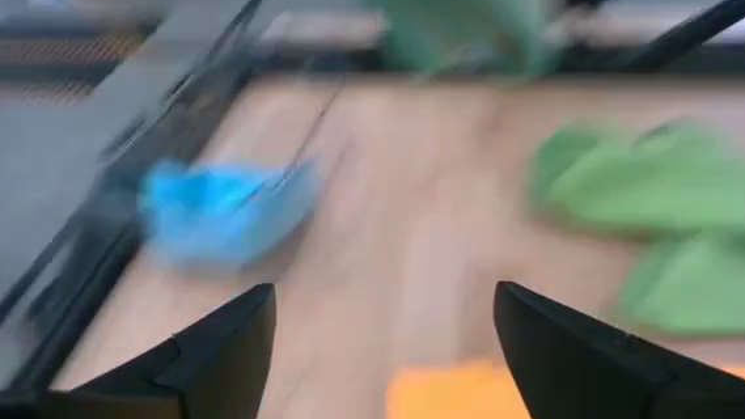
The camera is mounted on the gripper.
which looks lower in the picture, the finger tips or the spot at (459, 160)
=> The finger tips.
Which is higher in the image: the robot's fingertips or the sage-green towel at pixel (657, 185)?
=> The sage-green towel at pixel (657, 185).
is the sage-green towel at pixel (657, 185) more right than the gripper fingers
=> Yes.
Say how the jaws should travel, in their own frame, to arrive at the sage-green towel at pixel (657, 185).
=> 24.7 cm right, 2.9 cm down, 24.6 cm forward.
